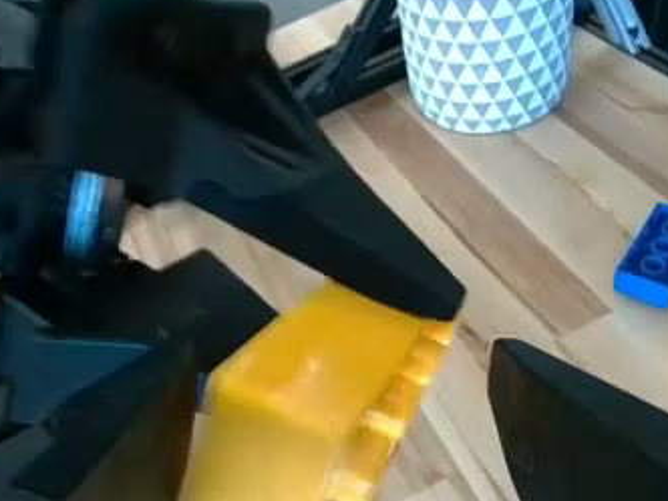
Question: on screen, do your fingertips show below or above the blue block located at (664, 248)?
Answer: below

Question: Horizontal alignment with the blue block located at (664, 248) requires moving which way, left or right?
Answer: right

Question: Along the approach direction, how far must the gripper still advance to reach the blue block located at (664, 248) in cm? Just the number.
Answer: 27.1

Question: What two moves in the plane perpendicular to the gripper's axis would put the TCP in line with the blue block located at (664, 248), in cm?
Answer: right 20.9, down 7.2

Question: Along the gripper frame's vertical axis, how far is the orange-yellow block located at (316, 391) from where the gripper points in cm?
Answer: down 0.3

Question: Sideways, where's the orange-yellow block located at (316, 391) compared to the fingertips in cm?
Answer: left 0.7

